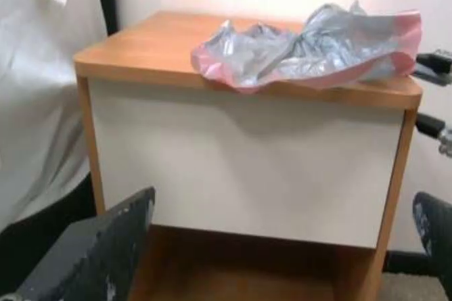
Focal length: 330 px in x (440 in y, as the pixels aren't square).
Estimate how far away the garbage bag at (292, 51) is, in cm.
34.0
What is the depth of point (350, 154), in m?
0.385
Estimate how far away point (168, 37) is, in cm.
46.3
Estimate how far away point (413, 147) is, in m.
0.713
